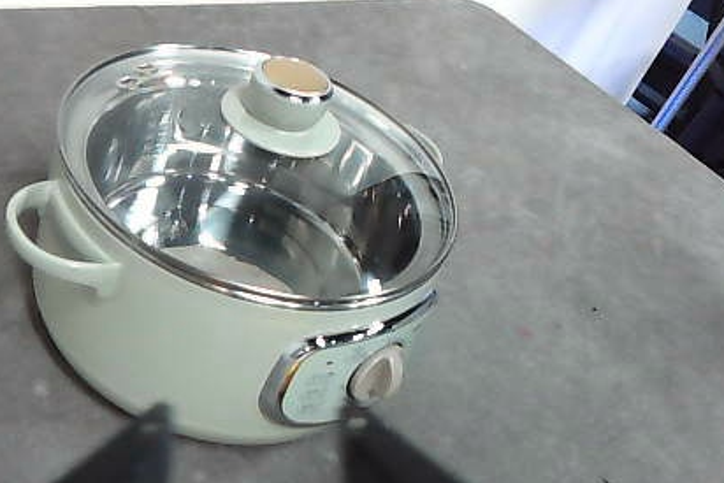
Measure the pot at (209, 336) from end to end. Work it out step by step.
Actual size ≈ 21.0 cm
Opposite edges: (54, 167), (418, 322)
Size in pixels = √((418 - 54)² + (322 - 167)²) = 396 px
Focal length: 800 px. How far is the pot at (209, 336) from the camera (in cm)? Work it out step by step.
Depth = focal length · actual size / size in pixels = 800 · 21.0 / 396 = 42.4 cm
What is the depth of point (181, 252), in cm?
57.3
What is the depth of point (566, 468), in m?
0.538
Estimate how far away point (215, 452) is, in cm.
47.4
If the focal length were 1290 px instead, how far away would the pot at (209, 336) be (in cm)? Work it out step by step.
Depth = focal length · actual size / size in pixels = 1290 · 21.0 / 396 = 68.4 cm
